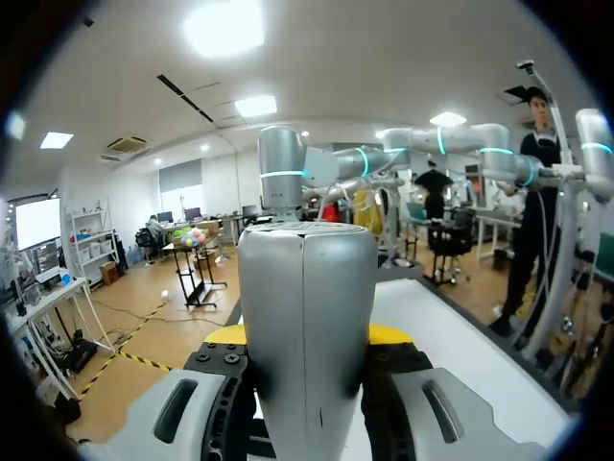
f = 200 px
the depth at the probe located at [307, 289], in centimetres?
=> 6.1 centimetres
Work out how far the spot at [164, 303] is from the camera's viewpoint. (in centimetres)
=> 200.7 centimetres
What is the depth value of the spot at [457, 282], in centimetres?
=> 200.3 centimetres
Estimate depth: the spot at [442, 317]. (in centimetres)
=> 42.5 centimetres
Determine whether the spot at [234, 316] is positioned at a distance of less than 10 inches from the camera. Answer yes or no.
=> no
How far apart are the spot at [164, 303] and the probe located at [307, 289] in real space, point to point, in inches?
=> 111.4 inches
